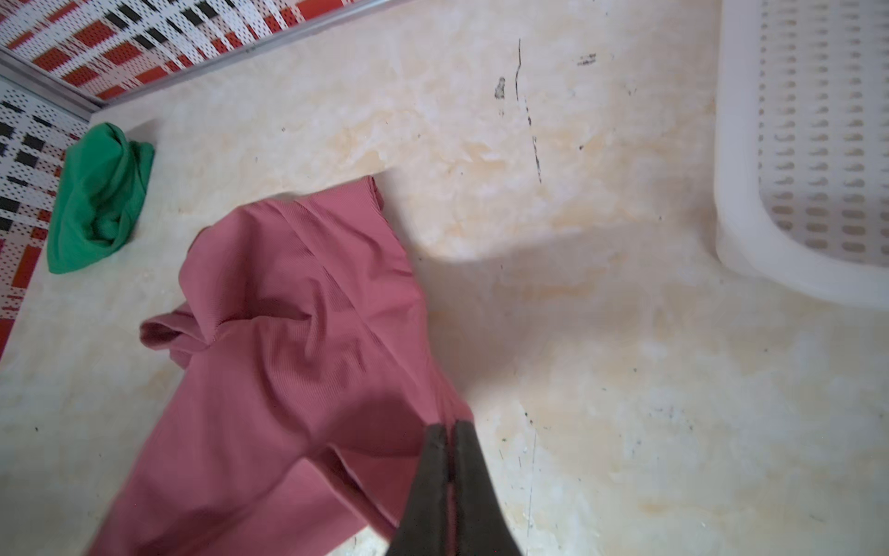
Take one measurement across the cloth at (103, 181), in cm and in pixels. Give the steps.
Real size ≈ 17.9 cm
Edges: (84, 267), (116, 127)
Apparent size = √((116 - 84)² + (267 - 127)²) = 144 px
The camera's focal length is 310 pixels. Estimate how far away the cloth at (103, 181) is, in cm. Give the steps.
Distance from the camera = focal length · real size / apparent size = 310 · 17.9 / 144 = 38.5 cm
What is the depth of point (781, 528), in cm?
16.4
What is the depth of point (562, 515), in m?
0.195
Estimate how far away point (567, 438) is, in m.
0.205
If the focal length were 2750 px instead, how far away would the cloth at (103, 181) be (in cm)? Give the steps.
Distance from the camera = focal length · real size / apparent size = 2750 · 17.9 / 144 = 341.8 cm
